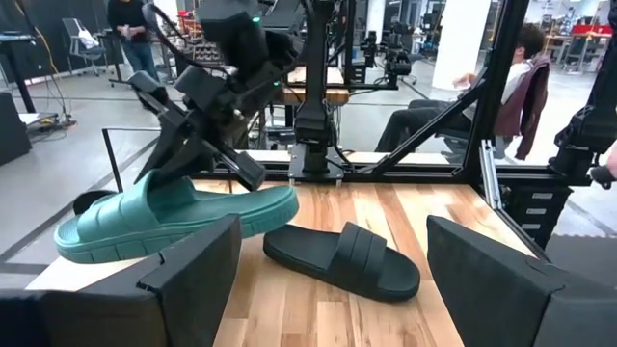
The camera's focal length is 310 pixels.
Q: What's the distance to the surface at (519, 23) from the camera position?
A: 22.5 in
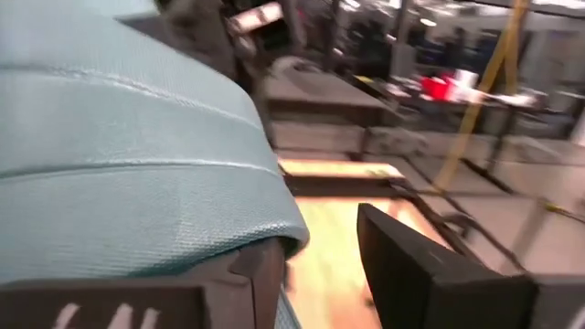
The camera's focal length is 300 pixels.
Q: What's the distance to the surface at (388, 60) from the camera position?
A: 138.1 in
